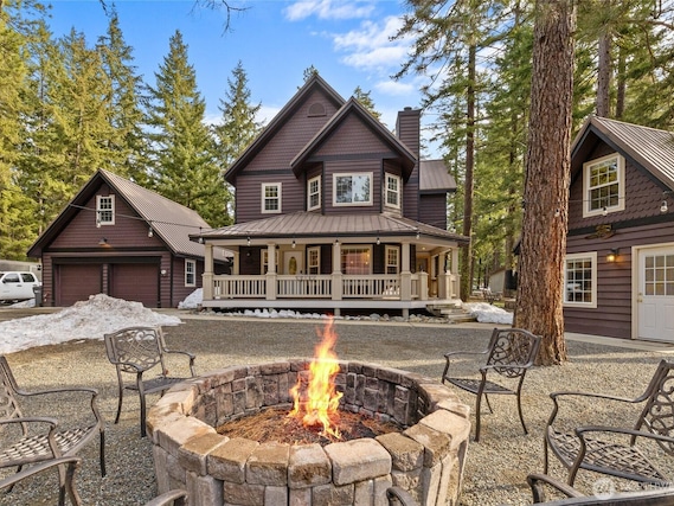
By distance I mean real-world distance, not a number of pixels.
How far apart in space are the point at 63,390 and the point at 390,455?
2.42 meters

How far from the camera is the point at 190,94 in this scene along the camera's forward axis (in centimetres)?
2624

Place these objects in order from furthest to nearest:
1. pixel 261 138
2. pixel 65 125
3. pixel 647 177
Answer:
pixel 65 125
pixel 261 138
pixel 647 177

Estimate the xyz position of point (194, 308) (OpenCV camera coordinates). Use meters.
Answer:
(-6.43, 2.50, 15.19)

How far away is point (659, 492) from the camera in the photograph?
1.08 meters

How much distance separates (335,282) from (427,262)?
6.05 metres

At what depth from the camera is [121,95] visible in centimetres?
2636

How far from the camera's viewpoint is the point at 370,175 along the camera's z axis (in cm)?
1425

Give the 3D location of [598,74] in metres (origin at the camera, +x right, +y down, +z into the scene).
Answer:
(9.53, -6.54, 12.98)

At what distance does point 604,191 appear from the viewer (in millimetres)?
10078

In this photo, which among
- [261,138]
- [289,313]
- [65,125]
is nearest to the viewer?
[289,313]

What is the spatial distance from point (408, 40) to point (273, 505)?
283 inches

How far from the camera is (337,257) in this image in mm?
12582

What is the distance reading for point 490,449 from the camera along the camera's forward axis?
3.21 meters

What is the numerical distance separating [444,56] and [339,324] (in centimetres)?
753

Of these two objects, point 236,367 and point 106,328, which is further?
point 106,328

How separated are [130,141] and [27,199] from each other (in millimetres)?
8596

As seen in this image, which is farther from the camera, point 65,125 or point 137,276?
point 65,125

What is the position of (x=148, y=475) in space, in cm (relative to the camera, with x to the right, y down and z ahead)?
(-148, 175, 263)

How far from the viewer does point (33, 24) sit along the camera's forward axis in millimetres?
6493

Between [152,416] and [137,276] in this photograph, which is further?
[137,276]

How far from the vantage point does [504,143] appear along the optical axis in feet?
59.1

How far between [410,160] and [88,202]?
15.3 meters
